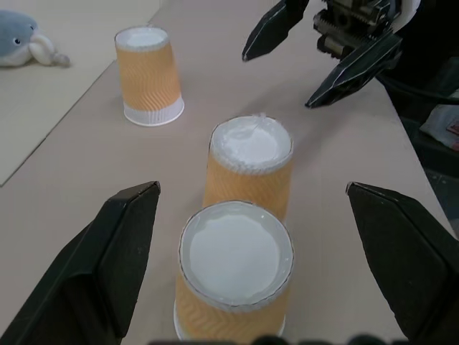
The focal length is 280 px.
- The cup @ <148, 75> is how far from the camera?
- Approximately 0.290 m
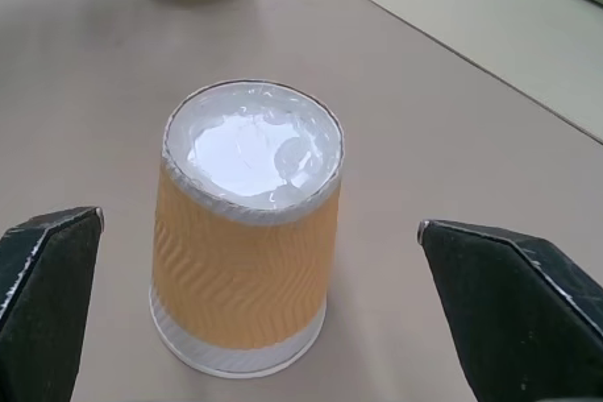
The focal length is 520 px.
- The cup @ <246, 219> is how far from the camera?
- Approximately 0.143 m
